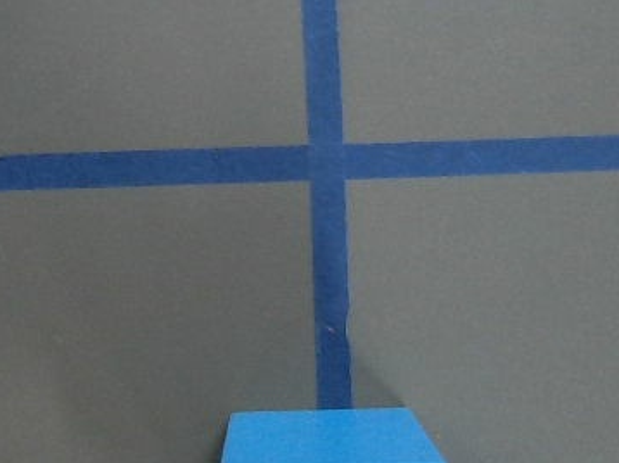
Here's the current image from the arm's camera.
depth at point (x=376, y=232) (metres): 0.226
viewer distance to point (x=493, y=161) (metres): 0.227
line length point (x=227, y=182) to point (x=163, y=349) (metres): 0.050
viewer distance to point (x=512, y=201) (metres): 0.227
